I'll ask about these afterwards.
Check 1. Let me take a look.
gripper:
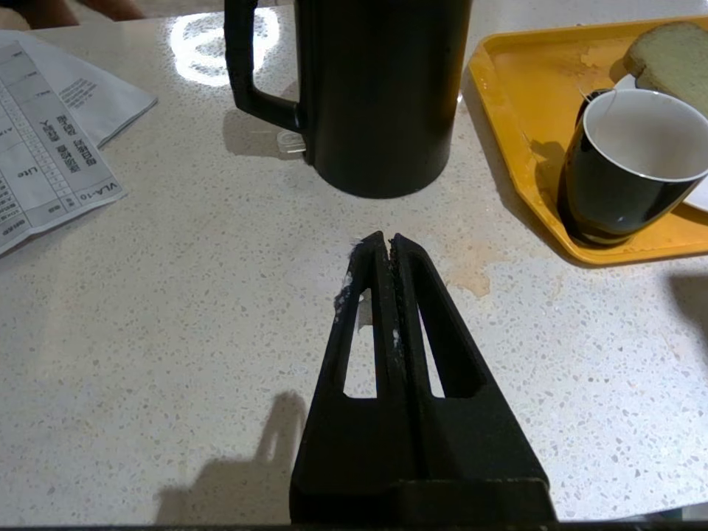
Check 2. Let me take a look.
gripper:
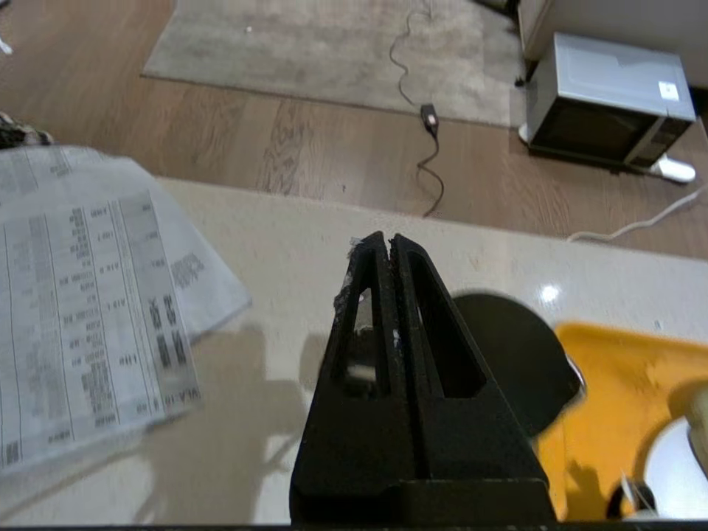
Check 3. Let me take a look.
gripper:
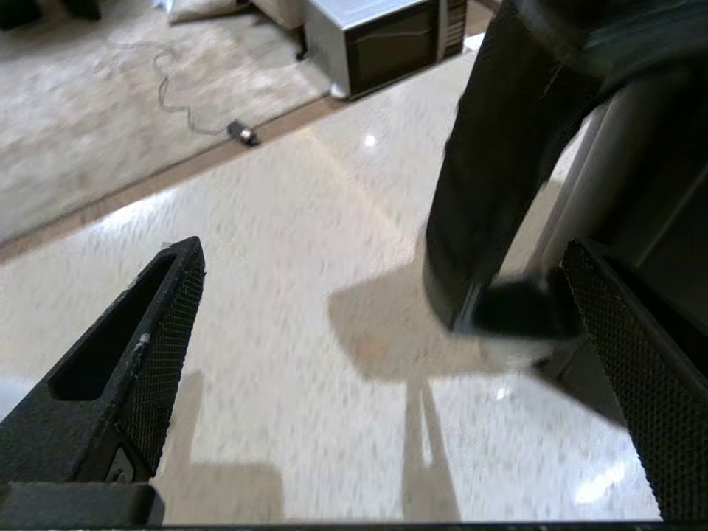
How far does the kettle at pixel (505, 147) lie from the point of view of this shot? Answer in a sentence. Judging by eye, the kettle at pixel (505, 147) is 10.8 cm from the camera.
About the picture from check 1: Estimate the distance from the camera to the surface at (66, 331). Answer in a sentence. The surface at (66, 331) has a depth from the camera of 35.2 cm.
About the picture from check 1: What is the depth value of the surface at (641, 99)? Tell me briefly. The surface at (641, 99) is at a depth of 35.6 cm.
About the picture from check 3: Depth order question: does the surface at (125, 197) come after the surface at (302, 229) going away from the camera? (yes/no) yes
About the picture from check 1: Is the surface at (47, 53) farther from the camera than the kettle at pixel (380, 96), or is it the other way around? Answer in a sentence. Checking the surface at (47, 53) against the kettle at pixel (380, 96), the farther from the camera turns out to be the surface at (47, 53).
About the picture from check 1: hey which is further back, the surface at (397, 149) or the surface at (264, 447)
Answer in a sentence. In terms of distance to the camera, between the surface at (397, 149) and the surface at (264, 447) the larger belongs to the surface at (397, 149).
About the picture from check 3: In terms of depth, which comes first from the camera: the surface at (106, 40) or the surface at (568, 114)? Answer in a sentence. Of the surface at (106, 40) and the surface at (568, 114), nearest the camera position is the surface at (568, 114).
